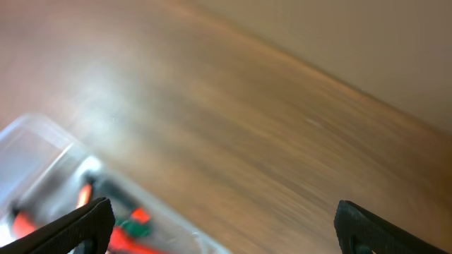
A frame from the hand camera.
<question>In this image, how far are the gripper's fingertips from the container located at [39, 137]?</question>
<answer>41.1 centimetres</answer>
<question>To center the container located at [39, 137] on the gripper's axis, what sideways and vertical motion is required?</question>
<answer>left by 30.5 centimetres, down by 10.1 centimetres</answer>
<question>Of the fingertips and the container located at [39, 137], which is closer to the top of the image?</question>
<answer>the container located at [39, 137]</answer>
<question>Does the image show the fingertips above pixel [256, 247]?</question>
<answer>yes</answer>
